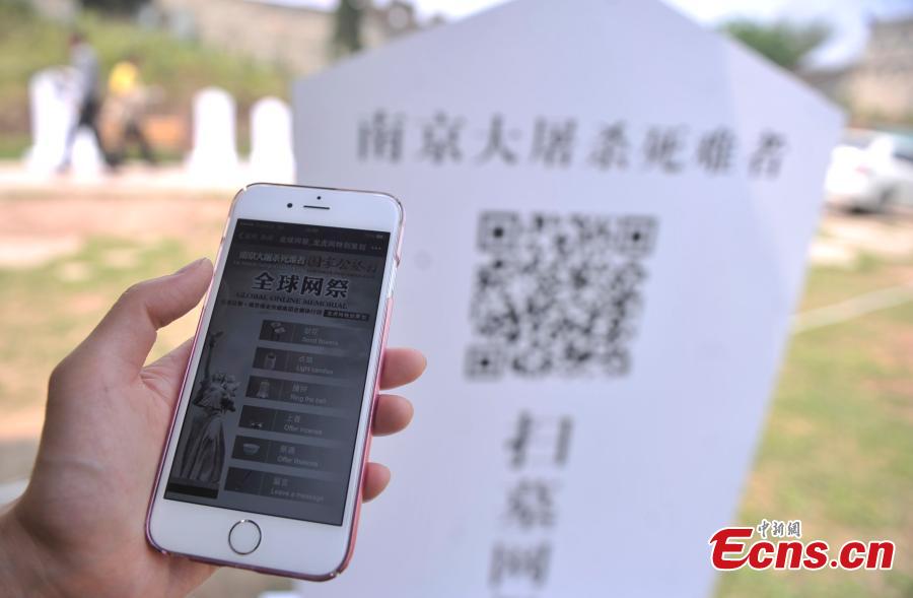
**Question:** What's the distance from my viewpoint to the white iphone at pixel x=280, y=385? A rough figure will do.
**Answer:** It's roughly 30 centimetres from the lens.

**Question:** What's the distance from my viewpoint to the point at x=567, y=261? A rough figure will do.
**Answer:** It's roughly 40 centimetres from the lens.

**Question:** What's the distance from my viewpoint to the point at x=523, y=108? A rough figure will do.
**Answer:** It's roughly 37 centimetres from the lens.

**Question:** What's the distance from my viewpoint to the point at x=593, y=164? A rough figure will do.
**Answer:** It's roughly 39 centimetres from the lens.

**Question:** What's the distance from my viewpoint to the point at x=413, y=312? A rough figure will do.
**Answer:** It's roughly 40 centimetres from the lens.

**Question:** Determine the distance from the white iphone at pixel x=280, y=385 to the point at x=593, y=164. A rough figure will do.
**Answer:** roughly 18 centimetres

